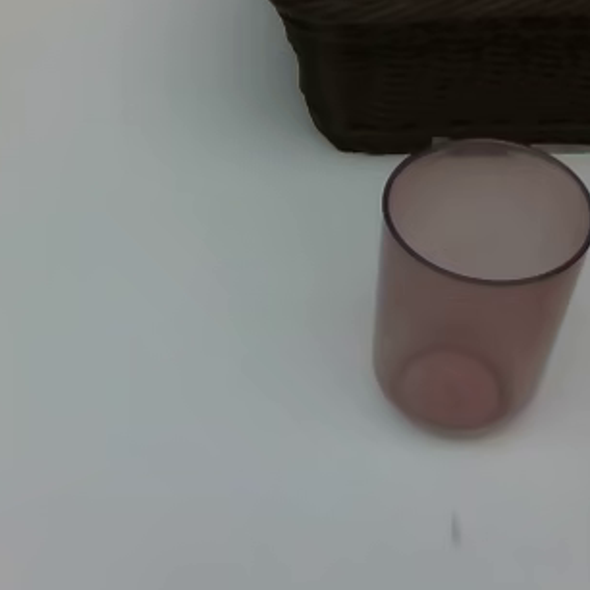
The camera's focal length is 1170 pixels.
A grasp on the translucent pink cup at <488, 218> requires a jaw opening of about 6 cm.
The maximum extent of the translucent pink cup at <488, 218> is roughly 10 cm.
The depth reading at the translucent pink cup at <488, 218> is 41 cm.
